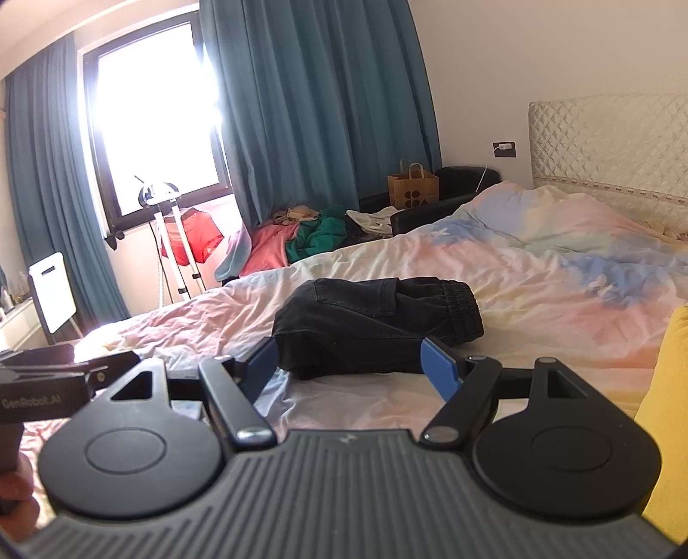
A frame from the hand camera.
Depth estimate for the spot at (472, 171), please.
180.0 centimetres
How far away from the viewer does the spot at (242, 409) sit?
6.6 centimetres
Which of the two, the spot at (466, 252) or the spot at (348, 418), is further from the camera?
The spot at (466, 252)
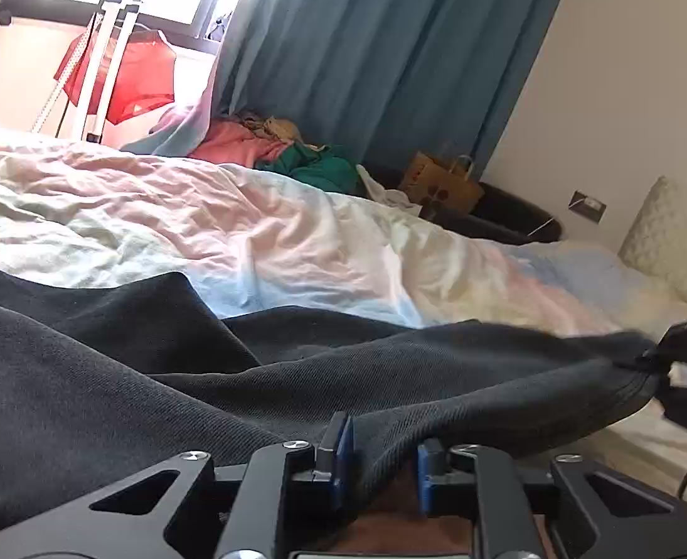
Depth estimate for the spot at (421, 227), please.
83.0 centimetres
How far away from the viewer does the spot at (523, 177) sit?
222.0 centimetres
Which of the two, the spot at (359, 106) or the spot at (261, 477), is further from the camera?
The spot at (359, 106)
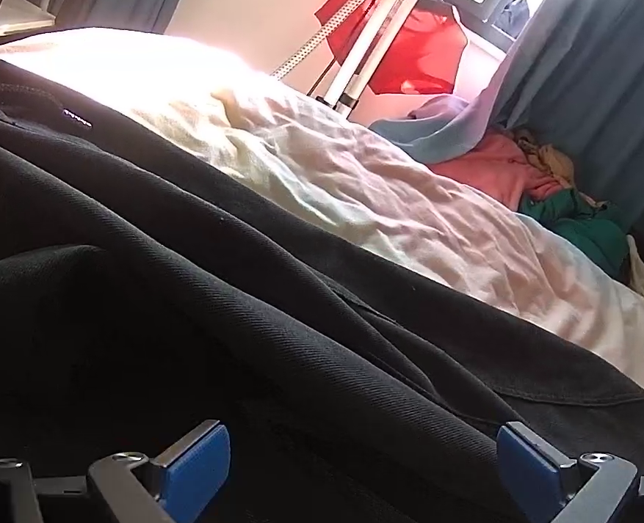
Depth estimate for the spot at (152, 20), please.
161.4 centimetres
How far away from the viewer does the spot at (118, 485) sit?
8.7 centimetres
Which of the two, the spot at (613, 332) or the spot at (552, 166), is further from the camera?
The spot at (552, 166)
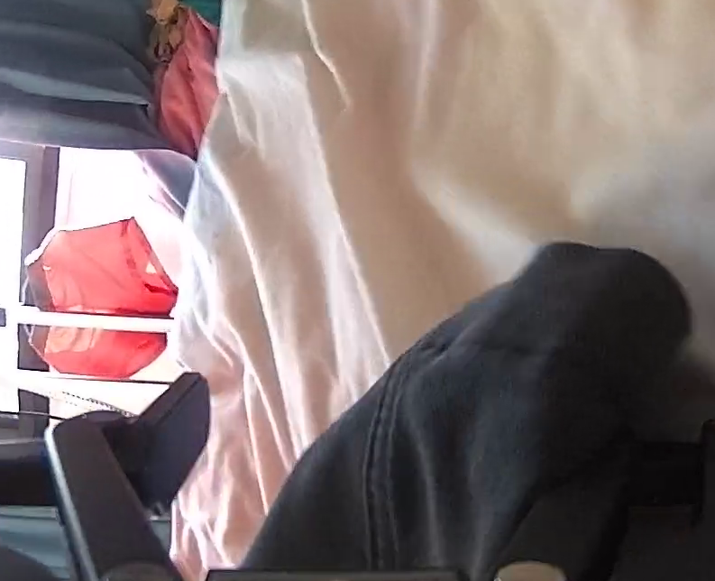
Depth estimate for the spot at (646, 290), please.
10.0 centimetres
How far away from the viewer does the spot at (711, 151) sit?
12.2 centimetres
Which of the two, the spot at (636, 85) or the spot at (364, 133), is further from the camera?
The spot at (364, 133)
